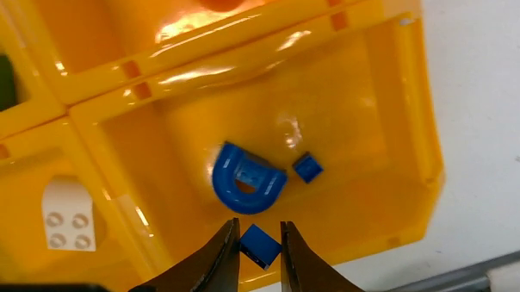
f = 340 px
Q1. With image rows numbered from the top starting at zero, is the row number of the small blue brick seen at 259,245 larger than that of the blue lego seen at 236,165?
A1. Yes

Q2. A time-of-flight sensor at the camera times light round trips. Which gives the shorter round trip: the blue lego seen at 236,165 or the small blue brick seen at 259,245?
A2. The small blue brick

